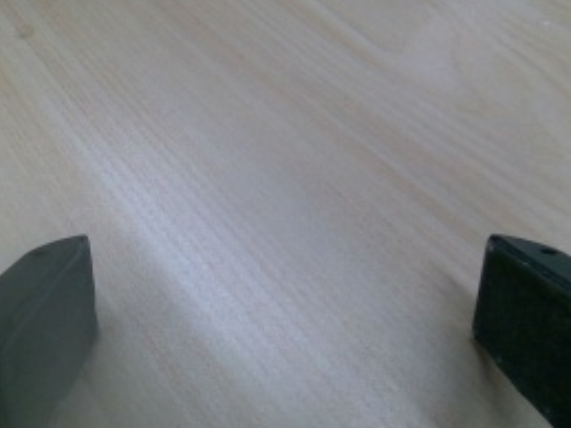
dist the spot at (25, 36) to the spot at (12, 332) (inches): 4.6
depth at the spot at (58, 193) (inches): 4.5
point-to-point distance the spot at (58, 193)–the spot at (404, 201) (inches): 3.4
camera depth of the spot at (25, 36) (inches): 5.6
